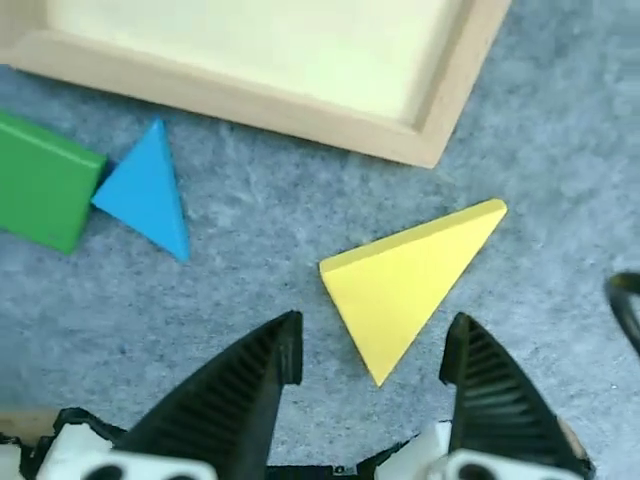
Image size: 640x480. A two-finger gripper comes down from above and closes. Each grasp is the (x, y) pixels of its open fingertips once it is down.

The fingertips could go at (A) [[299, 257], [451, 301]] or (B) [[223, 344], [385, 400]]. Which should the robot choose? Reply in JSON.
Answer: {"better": "A", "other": "misses"}

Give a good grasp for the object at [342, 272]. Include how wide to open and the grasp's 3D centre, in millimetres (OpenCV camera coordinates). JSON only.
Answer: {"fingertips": [[281, 243], [464, 313]], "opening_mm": 83, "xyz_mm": [18, 16, 172]}

